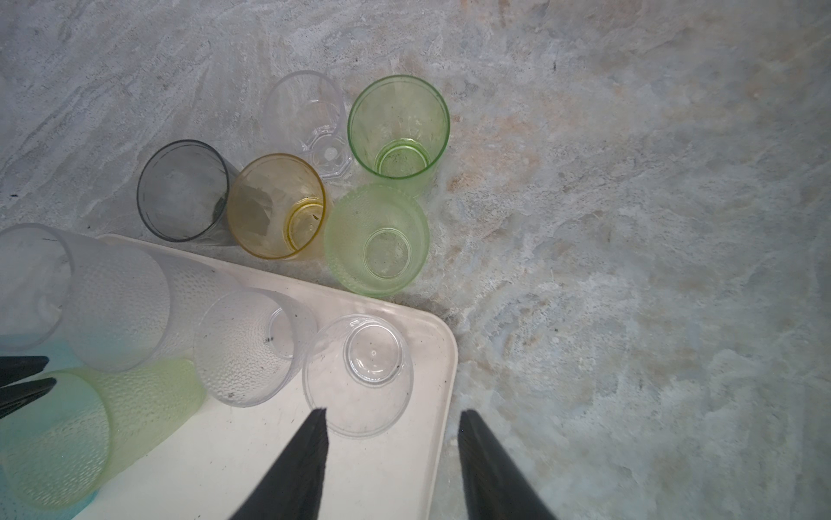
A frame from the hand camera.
**Question:** Is nudging the frosted tumbler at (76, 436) to the right in the camera frame the way to close the gap between it and the gripper?
A. yes
B. no
**Answer:** A.

**Question:** Should a rope on the frosted tumbler be pulled rightwards to centre it in the frame?
A. no
B. yes
**Answer:** B.

